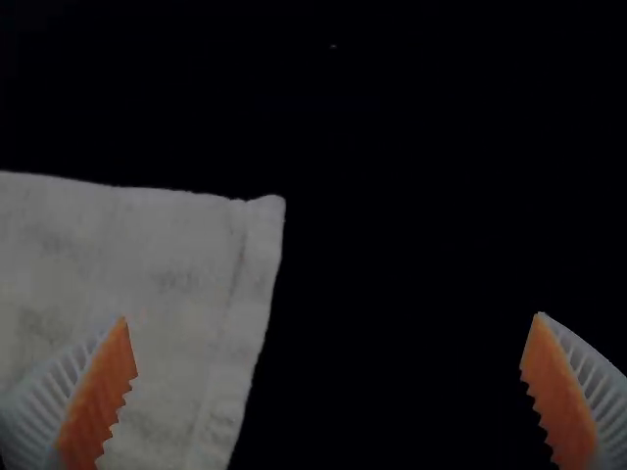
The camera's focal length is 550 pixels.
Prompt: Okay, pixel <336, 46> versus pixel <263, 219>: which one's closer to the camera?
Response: pixel <263, 219>

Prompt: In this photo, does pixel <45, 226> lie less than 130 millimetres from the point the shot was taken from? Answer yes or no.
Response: No

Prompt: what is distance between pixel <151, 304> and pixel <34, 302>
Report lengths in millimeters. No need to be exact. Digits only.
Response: 66

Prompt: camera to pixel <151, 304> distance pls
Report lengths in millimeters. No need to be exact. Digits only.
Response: 229

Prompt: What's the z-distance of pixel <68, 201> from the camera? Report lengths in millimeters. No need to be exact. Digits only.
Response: 260

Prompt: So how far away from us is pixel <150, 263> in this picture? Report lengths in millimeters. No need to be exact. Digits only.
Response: 240

